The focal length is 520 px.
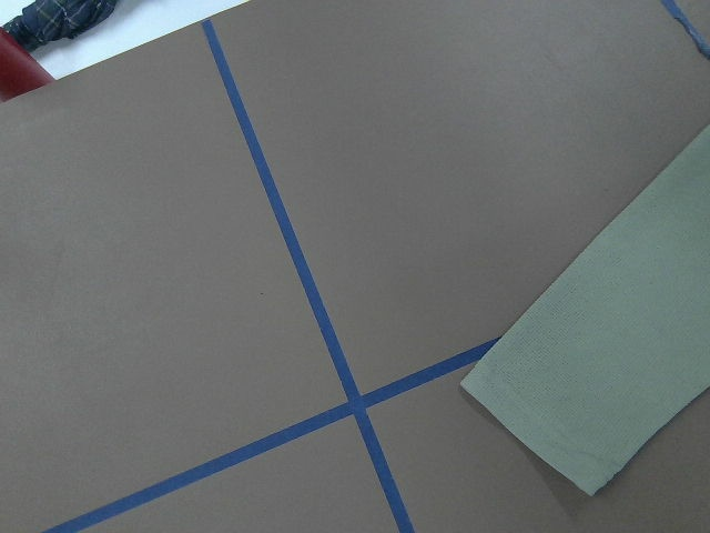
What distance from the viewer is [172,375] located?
41.7cm

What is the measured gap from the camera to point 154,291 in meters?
0.438

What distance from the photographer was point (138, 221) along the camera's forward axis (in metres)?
0.456

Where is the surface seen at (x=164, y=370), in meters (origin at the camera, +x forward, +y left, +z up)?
(0.419, 0.155, -0.082)

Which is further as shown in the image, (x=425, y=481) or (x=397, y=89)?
(x=397, y=89)

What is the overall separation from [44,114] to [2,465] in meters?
0.318

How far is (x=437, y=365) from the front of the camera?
1.316 feet

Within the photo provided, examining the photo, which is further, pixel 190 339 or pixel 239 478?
pixel 190 339

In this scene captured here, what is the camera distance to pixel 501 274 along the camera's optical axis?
0.416 metres

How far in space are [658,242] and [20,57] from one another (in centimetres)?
66.4

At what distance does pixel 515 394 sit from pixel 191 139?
355 mm

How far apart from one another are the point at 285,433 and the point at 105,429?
145mm

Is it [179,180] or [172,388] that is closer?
[172,388]

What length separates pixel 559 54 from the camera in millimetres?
464

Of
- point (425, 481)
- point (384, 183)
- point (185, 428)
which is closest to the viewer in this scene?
point (425, 481)

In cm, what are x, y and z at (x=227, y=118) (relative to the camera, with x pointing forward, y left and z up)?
(47.6, 11.8, 14.0)

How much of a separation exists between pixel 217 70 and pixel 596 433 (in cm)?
45.0

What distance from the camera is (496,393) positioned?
38.8 centimetres

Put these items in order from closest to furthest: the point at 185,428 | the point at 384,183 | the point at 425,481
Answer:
the point at 425,481
the point at 185,428
the point at 384,183

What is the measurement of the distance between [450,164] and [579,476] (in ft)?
0.859

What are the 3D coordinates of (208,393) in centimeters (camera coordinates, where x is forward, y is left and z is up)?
(41.1, 11.7, -9.9)

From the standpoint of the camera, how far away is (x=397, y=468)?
384 mm

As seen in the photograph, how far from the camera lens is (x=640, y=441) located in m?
0.372
